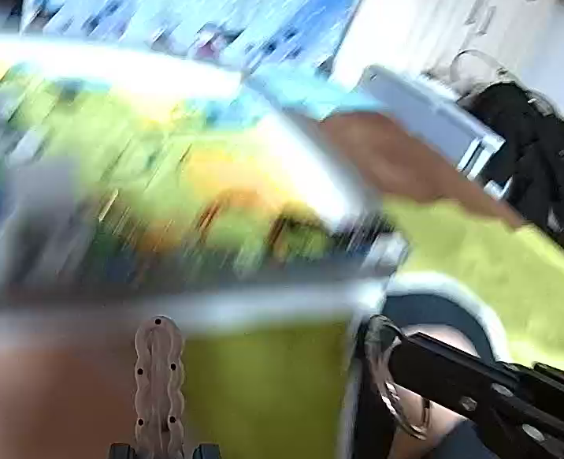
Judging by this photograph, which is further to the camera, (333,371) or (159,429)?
(333,371)

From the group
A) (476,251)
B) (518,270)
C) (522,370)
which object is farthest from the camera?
(518,270)

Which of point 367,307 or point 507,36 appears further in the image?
point 507,36

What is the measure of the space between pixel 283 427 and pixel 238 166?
0.669ft

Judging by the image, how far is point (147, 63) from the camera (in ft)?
1.28

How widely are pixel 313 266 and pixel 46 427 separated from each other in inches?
5.94

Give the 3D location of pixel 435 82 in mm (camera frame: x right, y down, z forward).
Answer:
(412, -390, 1182)

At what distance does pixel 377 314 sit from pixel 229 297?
130mm

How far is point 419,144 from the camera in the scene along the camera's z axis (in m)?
0.61

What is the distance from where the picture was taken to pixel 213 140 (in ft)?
1.23

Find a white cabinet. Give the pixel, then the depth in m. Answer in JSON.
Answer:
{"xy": [456, 1], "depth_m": 1.149}

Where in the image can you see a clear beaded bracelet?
[158,387]

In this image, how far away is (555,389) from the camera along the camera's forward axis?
0.18 metres

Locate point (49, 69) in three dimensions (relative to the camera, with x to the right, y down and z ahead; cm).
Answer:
(-17.1, -13.4, 33.5)

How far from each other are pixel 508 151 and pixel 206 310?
0.88 metres

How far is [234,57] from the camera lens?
0.92 m

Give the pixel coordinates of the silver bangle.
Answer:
[393, 387]

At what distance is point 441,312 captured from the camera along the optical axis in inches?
14.88

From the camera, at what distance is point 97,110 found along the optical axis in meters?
0.32

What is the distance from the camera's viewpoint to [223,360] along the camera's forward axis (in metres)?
0.22
